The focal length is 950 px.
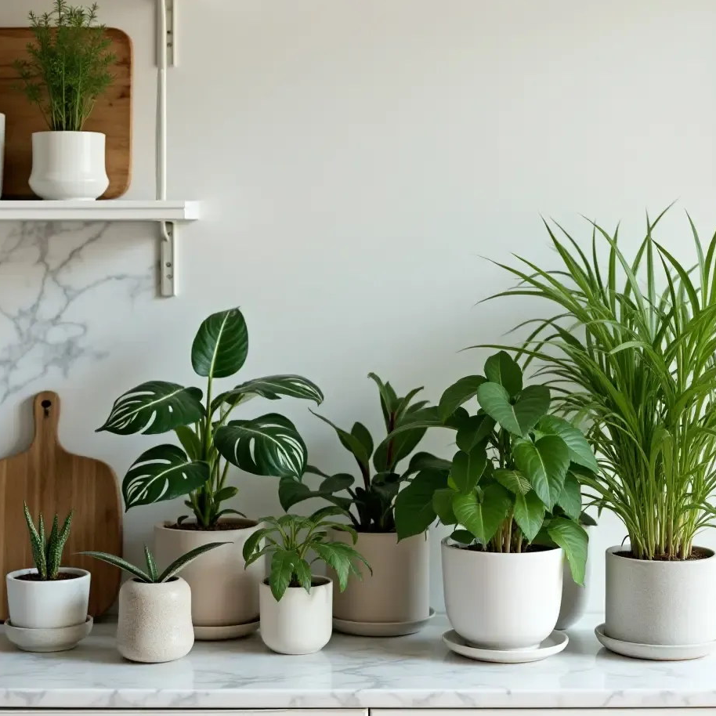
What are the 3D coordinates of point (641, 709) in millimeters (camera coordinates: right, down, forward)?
(406, 502, 1359)

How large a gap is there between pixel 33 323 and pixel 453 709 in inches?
40.9

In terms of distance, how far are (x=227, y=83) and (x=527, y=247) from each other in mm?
641

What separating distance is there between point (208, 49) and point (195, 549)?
0.92m

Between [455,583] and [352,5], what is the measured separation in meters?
1.06

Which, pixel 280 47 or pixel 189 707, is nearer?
pixel 189 707

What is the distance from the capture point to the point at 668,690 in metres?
1.35

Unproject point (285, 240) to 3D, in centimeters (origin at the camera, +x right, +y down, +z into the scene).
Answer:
(-14, -22, 178)

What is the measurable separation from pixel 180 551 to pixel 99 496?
0.83 feet

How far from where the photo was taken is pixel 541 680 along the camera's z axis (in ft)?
4.59

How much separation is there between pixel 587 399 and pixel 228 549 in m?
0.65

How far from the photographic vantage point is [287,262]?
1786 mm

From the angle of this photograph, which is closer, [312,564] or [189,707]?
[189,707]

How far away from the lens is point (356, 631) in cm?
162

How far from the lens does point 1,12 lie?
1770 millimetres

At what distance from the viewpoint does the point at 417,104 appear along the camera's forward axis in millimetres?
1770

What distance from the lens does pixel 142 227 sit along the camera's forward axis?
179 centimetres

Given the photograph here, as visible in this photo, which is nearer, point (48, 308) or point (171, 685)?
point (171, 685)

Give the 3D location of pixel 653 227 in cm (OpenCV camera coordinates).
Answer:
(53, -23, 169)

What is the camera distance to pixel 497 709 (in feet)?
4.45

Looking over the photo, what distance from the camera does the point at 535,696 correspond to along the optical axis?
1348 mm
